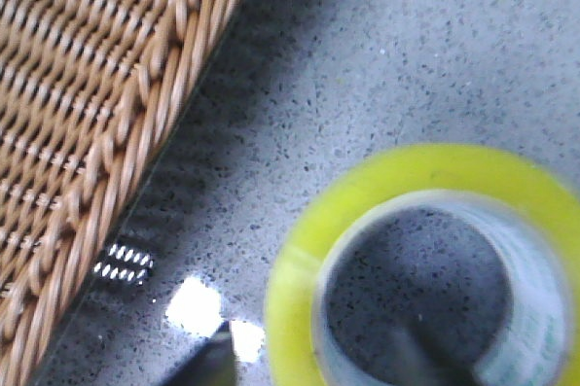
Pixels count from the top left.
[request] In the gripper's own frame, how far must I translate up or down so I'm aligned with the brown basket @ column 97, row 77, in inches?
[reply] Up by 2.3 in.
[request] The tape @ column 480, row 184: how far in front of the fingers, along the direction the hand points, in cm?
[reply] 4.1 cm.
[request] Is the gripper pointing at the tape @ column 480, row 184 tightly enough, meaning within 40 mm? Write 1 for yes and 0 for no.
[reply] 0
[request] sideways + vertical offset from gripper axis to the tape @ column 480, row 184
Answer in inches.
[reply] Right by 2.0 in; up by 1.2 in.
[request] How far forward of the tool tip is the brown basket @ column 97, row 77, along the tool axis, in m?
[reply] 0.095 m.
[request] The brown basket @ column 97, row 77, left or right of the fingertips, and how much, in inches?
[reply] Left by 3.2 in.
